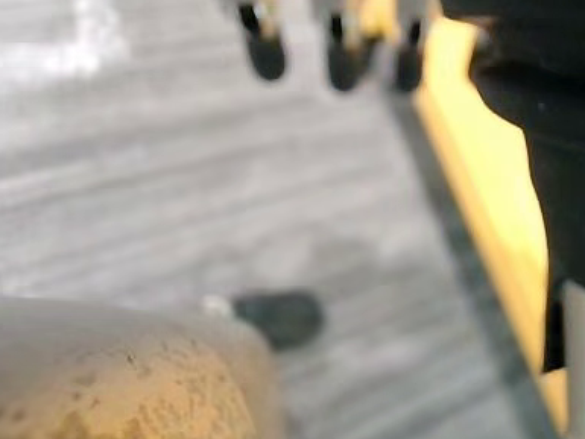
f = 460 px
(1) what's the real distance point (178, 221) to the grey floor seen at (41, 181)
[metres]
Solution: Around 0.151 metres
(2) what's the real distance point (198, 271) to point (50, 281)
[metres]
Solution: Around 0.141 metres
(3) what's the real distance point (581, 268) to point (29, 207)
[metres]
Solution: Around 0.569 metres
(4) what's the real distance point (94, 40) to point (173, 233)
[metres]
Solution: Around 0.283 metres
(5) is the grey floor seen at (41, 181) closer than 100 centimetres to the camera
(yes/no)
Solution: Yes
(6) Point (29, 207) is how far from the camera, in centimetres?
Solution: Around 53.4 centimetres
